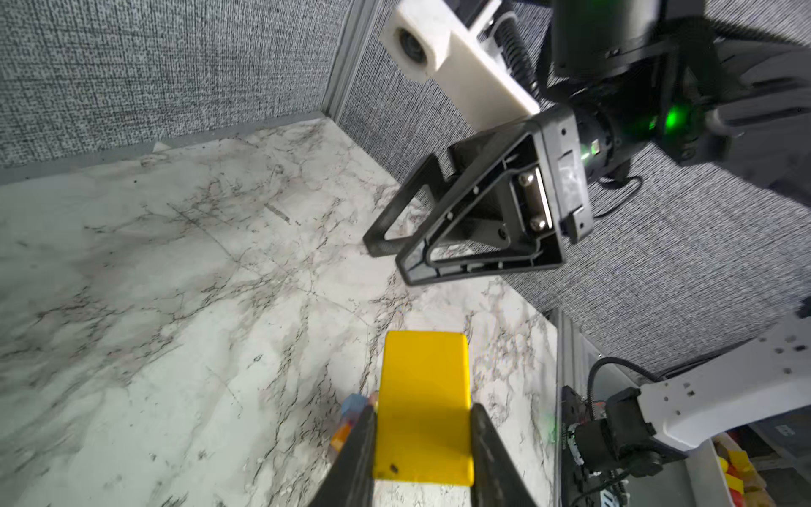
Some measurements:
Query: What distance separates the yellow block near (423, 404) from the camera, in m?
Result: Looks like 0.09 m.
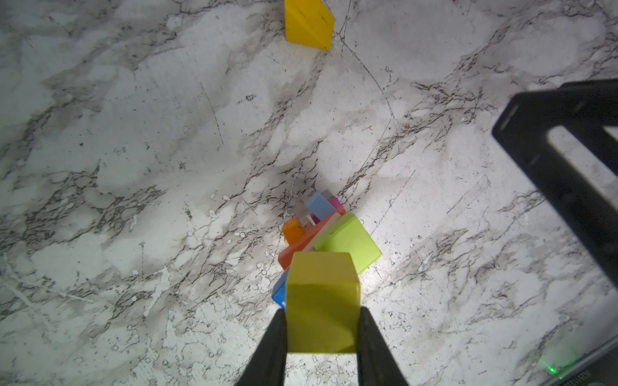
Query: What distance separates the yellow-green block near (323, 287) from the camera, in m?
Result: Looks like 0.08 m.
